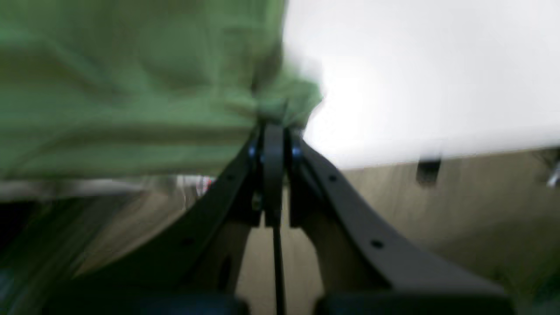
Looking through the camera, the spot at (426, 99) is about 8.9 inches away.
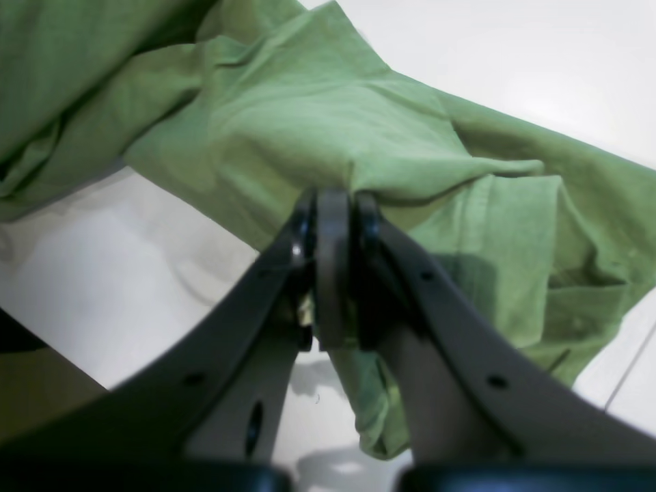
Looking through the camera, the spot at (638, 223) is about 6.7 inches away.
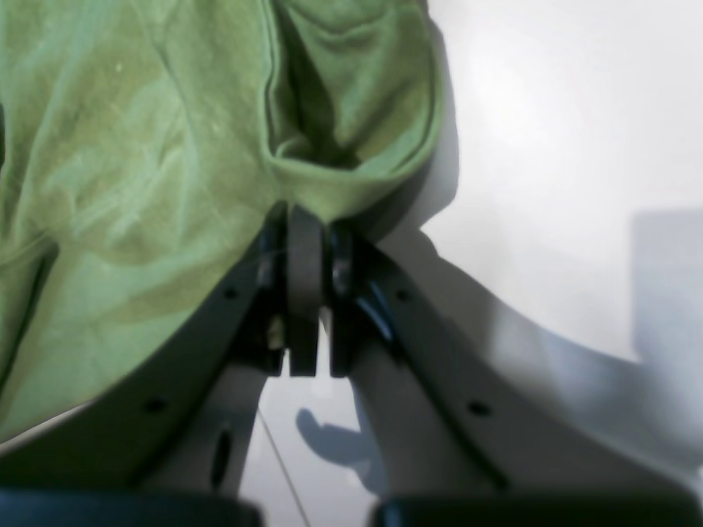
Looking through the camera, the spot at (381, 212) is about 4.4 inches away.
